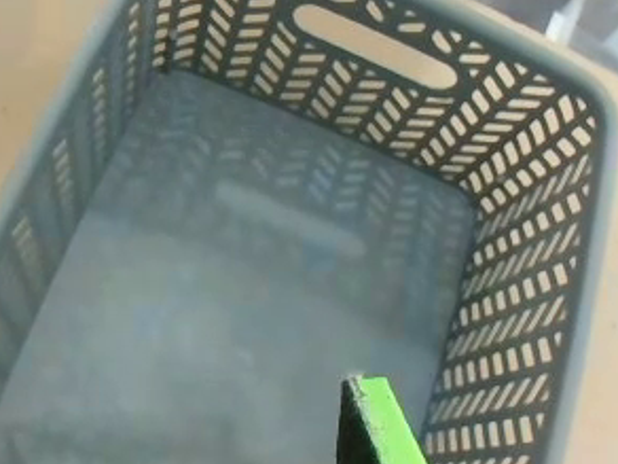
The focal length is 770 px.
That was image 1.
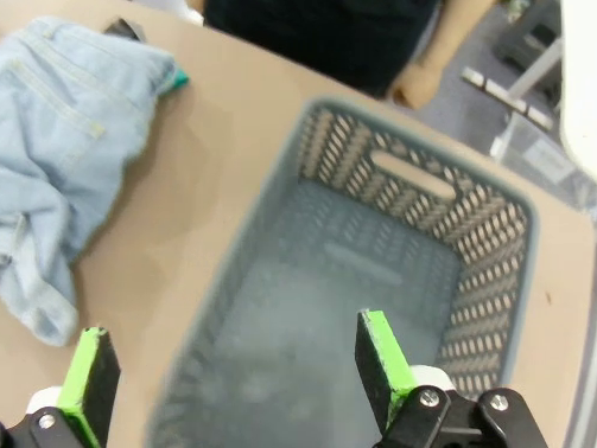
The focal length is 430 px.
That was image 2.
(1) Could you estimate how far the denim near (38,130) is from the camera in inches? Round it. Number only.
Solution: 13
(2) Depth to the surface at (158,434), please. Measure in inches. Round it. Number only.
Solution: 9
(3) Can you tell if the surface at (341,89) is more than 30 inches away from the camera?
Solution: nope
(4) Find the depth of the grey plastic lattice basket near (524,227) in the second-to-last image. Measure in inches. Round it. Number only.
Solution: 14
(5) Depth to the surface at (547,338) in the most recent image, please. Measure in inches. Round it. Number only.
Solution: 17
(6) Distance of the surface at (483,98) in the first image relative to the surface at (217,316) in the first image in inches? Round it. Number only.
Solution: 7
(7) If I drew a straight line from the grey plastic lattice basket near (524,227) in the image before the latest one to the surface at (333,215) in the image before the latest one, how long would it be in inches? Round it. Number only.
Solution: 4
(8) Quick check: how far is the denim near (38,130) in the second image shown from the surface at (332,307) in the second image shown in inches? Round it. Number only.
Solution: 12
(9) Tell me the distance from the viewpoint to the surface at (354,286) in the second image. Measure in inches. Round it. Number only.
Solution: 16
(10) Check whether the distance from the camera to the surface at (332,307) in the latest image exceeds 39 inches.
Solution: nope
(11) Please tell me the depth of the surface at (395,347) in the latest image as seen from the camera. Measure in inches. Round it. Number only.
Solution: 4
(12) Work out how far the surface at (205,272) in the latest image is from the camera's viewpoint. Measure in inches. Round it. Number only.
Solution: 15
